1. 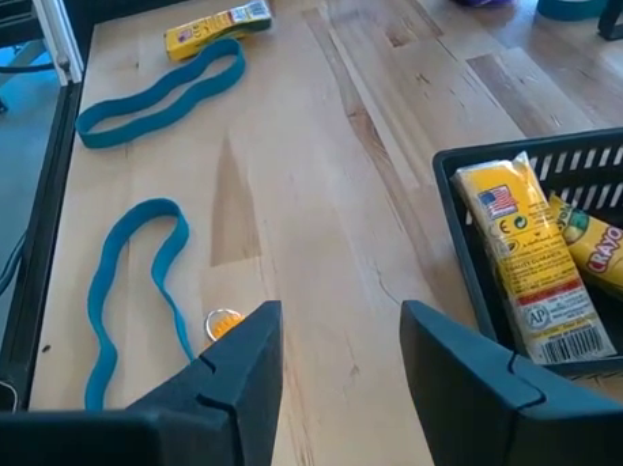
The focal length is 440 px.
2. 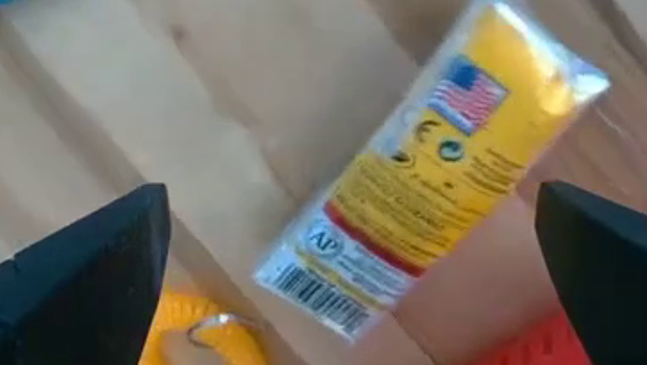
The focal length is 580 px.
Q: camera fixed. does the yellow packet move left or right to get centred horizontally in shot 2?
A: Left.
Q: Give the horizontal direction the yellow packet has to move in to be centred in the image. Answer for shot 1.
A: Left.
